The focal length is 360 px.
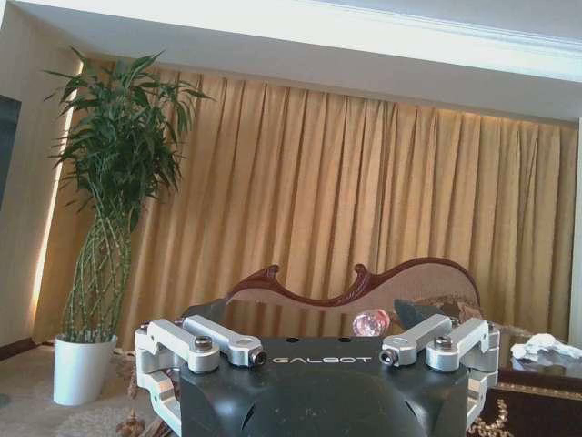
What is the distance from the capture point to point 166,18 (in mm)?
2154

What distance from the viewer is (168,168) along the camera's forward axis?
225.9cm

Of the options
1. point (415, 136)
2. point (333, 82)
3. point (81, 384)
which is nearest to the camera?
point (81, 384)

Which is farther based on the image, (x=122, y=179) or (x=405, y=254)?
(x=405, y=254)

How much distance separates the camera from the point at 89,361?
1.998 metres

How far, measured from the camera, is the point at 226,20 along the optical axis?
7.080 ft

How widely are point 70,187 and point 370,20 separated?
2474mm

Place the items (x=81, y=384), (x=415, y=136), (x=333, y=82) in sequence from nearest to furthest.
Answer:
(x=81, y=384)
(x=333, y=82)
(x=415, y=136)

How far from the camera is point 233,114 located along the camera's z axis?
9.648ft

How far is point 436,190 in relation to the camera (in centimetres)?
298.5

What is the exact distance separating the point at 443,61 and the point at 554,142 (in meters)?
1.587

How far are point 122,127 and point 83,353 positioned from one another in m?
1.300

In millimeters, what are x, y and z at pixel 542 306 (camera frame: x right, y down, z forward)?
(2036, 677, 2884)

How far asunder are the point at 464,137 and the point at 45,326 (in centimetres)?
369.9

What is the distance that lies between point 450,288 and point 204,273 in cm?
179.4

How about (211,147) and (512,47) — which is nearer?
(512,47)

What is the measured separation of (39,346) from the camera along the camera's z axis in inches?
108.06

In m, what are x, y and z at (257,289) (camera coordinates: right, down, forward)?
(-0.217, 0.422, 2.261)

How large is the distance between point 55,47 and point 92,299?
187.9 cm

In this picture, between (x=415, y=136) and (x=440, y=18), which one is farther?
(x=415, y=136)

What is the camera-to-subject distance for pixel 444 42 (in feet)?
7.153

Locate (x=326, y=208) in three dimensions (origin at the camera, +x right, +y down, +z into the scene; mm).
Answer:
(272, -114, 2888)

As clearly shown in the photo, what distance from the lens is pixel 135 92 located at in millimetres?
2292
